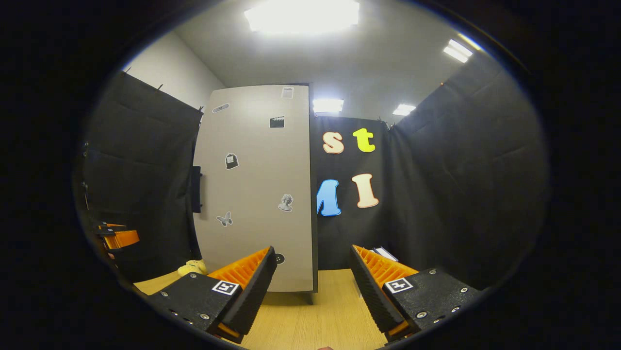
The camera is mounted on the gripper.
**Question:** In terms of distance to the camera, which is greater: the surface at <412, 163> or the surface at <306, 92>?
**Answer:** the surface at <412, 163>

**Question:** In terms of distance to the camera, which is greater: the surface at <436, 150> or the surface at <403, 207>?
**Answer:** the surface at <403, 207>

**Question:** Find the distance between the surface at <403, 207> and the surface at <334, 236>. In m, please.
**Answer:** approximately 0.495 m

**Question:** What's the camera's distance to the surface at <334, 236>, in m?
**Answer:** approximately 0.919 m

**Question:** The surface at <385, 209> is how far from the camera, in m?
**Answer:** approximately 0.946 m

